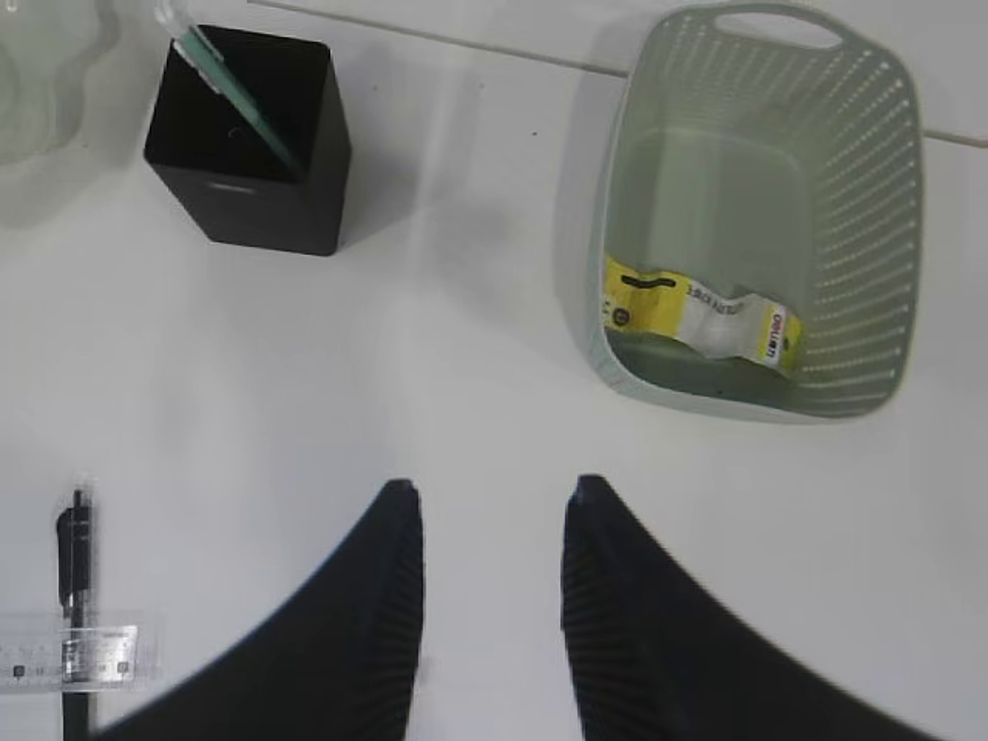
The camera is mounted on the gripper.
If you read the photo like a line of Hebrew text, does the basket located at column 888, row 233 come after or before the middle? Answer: before
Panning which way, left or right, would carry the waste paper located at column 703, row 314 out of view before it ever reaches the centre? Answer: left
